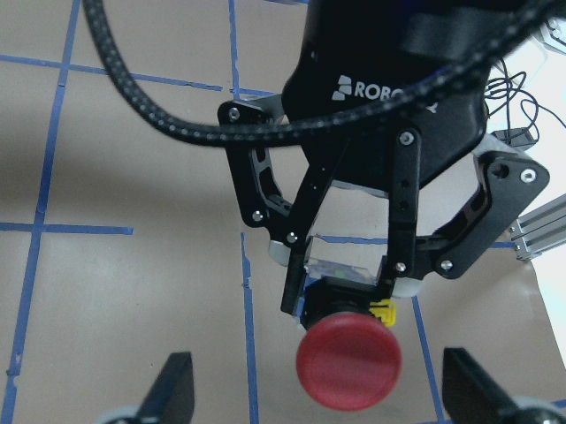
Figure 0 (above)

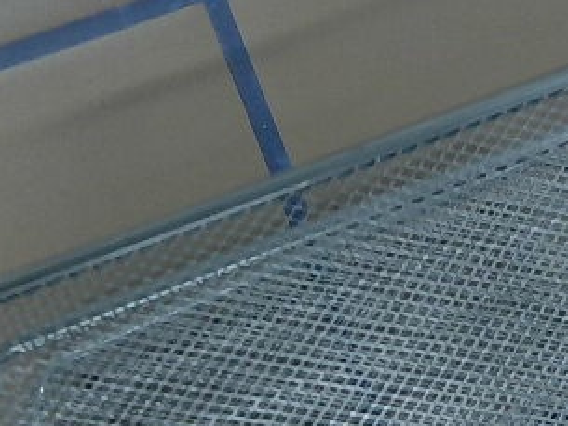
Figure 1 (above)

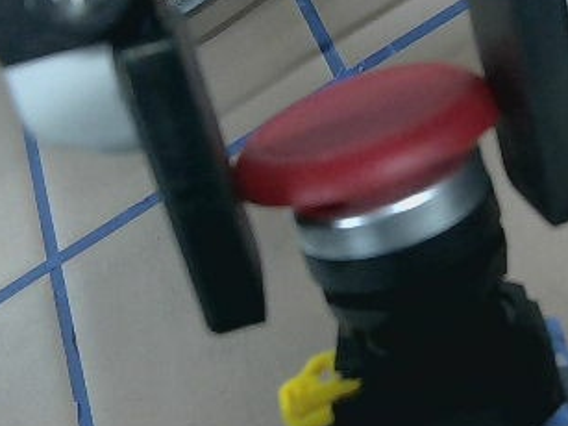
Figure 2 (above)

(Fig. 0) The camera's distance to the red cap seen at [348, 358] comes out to fifteen centimetres.
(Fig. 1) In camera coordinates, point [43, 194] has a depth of thirty-eight centimetres.
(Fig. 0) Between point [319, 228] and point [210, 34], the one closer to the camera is point [319, 228].
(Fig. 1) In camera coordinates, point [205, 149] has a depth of thirty-eight centimetres.
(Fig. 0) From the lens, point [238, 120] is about eighteen centimetres away.
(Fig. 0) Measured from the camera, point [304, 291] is twenty centimetres away.
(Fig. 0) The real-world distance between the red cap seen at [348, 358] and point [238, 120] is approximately eleven centimetres.
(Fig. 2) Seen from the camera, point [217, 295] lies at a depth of eleven centimetres.
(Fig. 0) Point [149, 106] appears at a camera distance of twelve centimetres.
